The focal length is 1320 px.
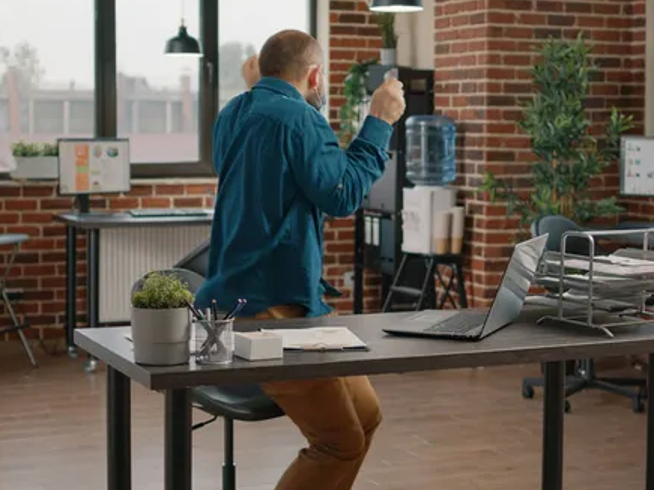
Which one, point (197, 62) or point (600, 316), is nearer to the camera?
point (600, 316)

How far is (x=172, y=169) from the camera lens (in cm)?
846

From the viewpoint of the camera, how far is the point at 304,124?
11.3ft

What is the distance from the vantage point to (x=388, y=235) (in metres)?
7.98

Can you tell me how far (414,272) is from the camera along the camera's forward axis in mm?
8076

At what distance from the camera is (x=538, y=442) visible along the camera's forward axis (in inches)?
224

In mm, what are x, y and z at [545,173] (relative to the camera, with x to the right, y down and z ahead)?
(1185, -388, 7227)

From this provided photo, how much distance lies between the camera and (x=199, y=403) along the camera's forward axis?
3789 millimetres

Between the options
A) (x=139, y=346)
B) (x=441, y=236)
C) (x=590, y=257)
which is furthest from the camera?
(x=441, y=236)

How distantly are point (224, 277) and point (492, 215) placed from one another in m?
4.16

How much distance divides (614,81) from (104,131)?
3130 mm

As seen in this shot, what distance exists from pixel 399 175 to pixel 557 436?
13.5ft

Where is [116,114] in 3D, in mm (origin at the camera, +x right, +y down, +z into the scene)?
(-1329, -821, 8332)

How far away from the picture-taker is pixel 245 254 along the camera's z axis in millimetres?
3488

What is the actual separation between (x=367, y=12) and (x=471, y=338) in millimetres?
5678

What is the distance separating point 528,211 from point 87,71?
292 cm

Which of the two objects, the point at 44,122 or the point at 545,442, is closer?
the point at 545,442

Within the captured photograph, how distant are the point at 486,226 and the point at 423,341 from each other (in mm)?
4311

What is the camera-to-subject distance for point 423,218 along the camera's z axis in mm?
7475

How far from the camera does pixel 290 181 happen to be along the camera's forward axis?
11.4ft

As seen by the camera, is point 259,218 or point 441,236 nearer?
point 259,218

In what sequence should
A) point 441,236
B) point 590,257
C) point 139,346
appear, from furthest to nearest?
point 441,236 → point 590,257 → point 139,346

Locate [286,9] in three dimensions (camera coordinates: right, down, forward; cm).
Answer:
(-27, -154, 868)
